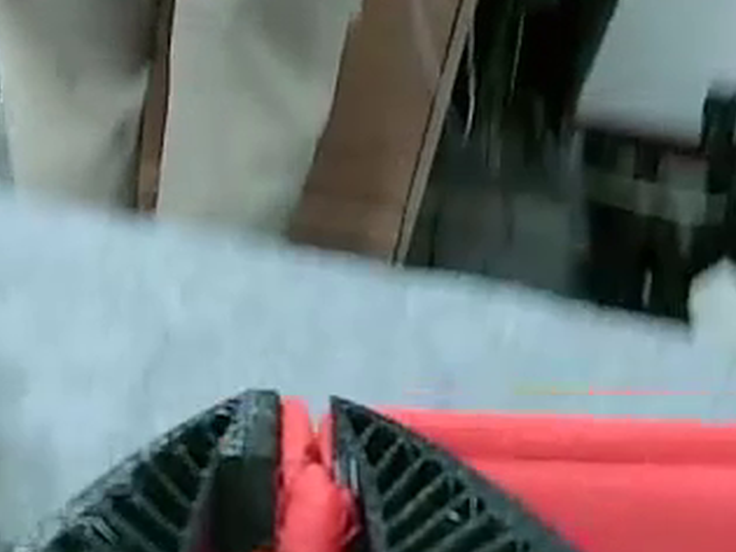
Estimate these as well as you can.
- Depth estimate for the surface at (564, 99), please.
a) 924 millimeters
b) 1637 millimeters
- b)
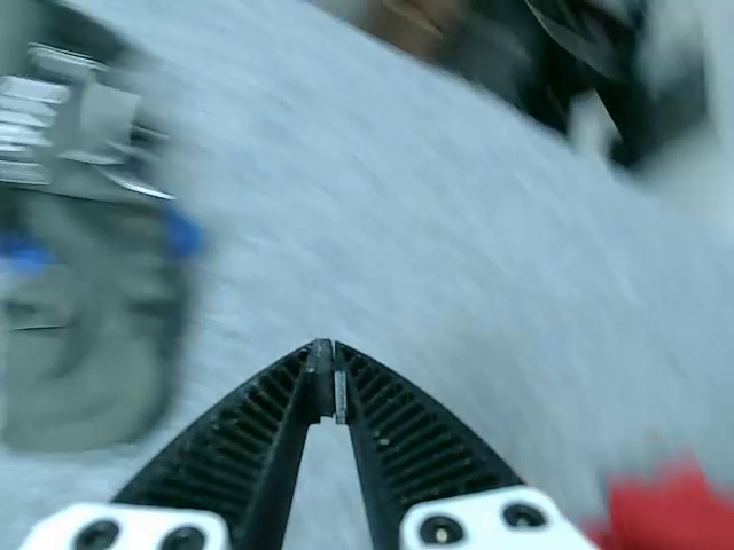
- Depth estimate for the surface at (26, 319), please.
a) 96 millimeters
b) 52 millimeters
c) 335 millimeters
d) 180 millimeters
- c)
